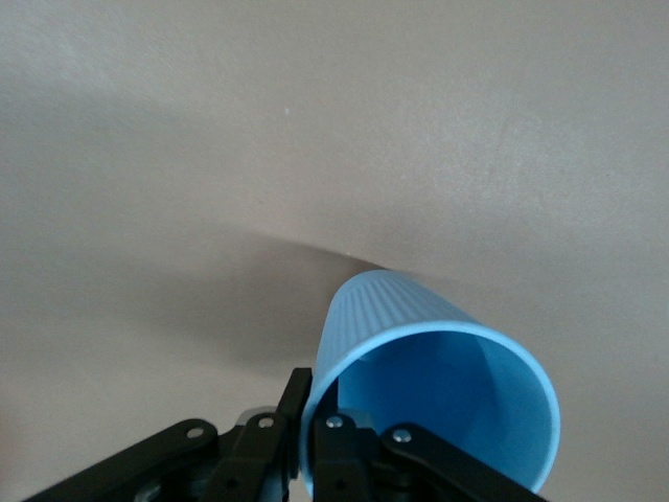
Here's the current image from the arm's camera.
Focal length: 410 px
Prompt: How far into the scene is the cup at <439, 366>, counting from the camera? Round it.
Response: 8 inches

Prompt: How far away does pixel <417, 154> sit from the point where this was shot? Round it.
Response: 8 inches

Prompt: Calculate the distance from pixel <416, 358> to pixel <75, 105>. Round it.
Response: 8 inches

